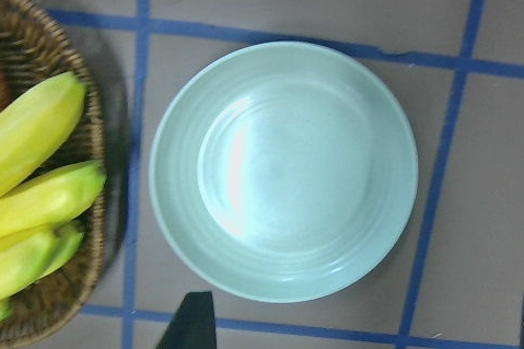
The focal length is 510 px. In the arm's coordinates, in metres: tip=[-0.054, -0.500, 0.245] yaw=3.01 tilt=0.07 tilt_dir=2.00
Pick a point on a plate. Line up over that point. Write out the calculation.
Plate: at (283, 169)
Going straight down, the gripper lands at: (340, 146)
Gap right in the image ≈ -0.044 m
Gap up in the image ≈ -0.017 m
Image right, in the arm's axes = (cos(yaw), sin(yaw)) = (cos(3.01), sin(3.01)) = (-0.991, 0.131)
Image up, in the arm's axes = (-sin(yaw), cos(yaw)) = (-0.131, -0.991)
Move = gap right * image right + gap up * image up = -0.044 * (-0.991, 0.131) + (-0.017) * (-0.131, -0.991) = (0.046, 0.011) m
Goal = tip + move = (-0.054, -0.500) + (0.046, 0.011) = (-0.008, -0.489) m
Length of the move = sqrt(0.046^2 + 0.011^2) = 0.047 m
Lined up before moving (within 0.02 m)? 0.047 >= 0.02, so no
